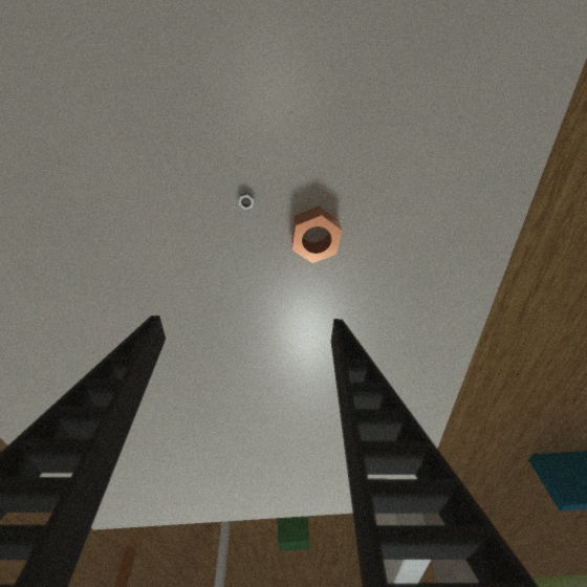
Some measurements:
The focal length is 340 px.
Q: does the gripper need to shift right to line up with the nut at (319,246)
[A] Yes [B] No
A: [A]
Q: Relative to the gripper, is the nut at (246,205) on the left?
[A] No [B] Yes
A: [B]
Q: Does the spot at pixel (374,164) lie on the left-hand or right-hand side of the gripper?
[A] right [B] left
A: [A]
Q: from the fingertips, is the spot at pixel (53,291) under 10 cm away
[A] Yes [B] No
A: [B]
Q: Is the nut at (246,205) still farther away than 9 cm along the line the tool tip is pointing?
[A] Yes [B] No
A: [A]
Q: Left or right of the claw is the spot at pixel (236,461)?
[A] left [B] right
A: [A]
